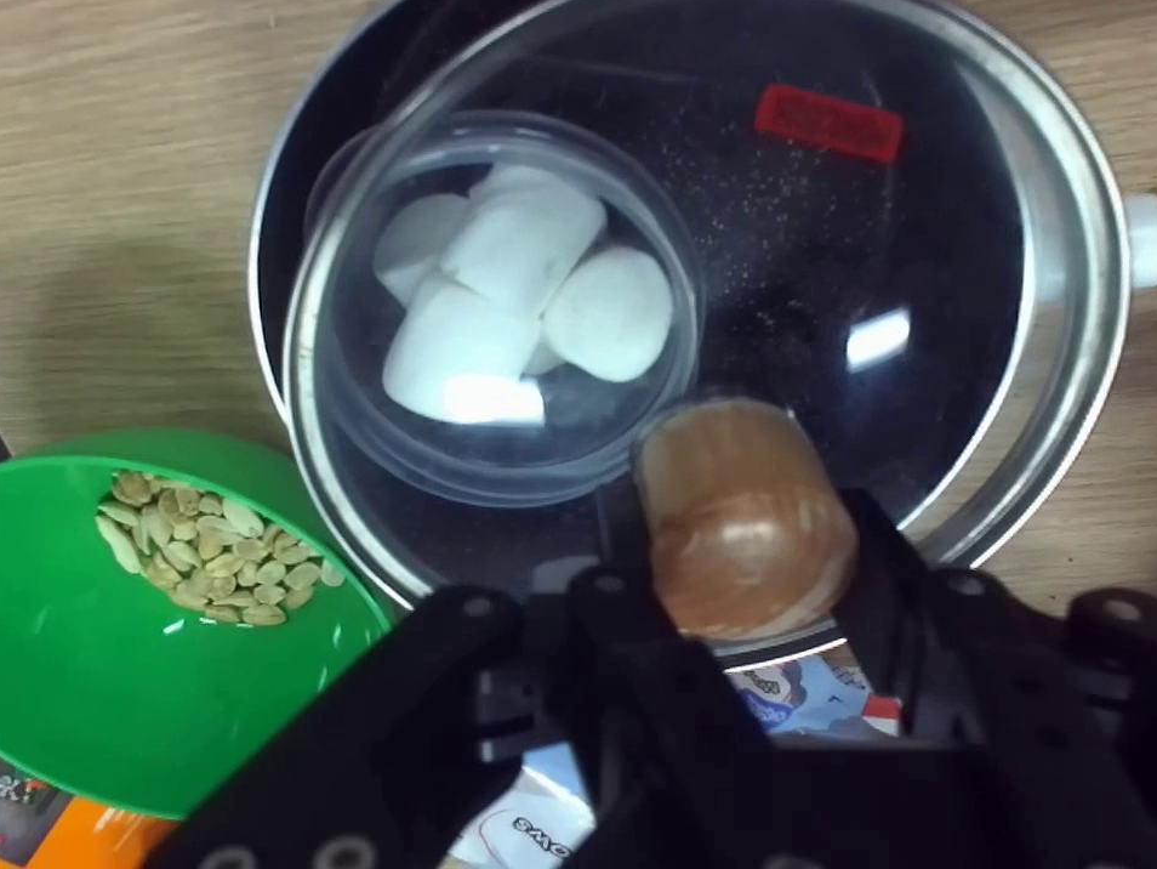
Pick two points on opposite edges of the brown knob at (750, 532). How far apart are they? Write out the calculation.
Real size ≈ 4.5 cm
Opposite edges: (729, 398), (767, 637)
Size in pixels = sqrt((767 - 729)^2 + (637 - 398)^2) = 242 px
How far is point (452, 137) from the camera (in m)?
0.18
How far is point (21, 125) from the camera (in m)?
0.25
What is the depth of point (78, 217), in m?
0.26
